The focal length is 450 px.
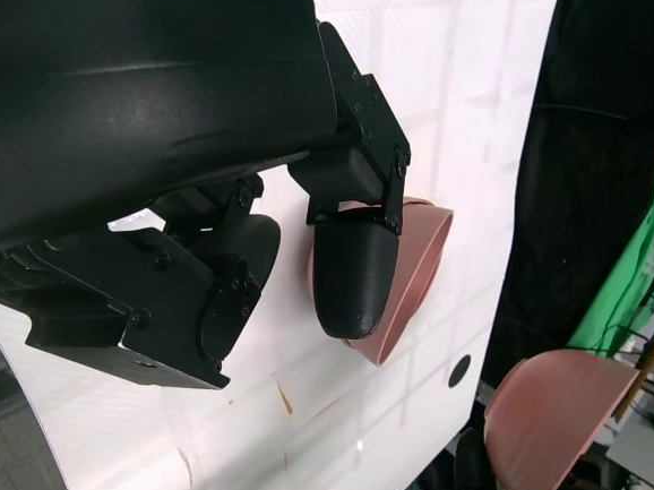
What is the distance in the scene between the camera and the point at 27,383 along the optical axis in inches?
9.05

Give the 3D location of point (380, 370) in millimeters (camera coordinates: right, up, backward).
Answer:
(61, -143, -505)

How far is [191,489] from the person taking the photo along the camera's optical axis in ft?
1.16

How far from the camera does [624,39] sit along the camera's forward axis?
690mm

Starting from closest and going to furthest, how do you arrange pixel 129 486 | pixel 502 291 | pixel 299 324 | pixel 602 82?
pixel 129 486, pixel 299 324, pixel 602 82, pixel 502 291

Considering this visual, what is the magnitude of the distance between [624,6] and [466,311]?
0.54 m

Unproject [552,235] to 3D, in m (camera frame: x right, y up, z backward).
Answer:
(0.462, 0.019, -0.896)

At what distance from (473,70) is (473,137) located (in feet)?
0.23

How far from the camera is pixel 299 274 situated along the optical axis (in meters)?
0.34

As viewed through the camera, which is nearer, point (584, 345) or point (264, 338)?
point (264, 338)

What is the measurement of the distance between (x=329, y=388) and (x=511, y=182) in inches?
13.61

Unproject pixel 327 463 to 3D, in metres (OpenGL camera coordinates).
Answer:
(0.001, -0.248, -0.502)

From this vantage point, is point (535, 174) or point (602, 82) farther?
point (535, 174)

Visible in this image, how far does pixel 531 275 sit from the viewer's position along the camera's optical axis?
96.3cm

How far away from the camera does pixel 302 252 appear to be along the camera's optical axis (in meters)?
0.34

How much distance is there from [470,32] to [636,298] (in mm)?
960

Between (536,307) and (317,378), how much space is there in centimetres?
74.0

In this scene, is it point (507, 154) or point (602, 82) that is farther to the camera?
point (602, 82)

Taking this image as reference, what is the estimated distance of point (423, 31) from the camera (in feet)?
1.11

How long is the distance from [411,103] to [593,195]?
2.030ft

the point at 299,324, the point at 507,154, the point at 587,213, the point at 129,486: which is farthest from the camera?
the point at 587,213

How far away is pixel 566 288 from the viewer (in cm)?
91.6

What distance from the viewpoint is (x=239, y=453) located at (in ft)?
1.24
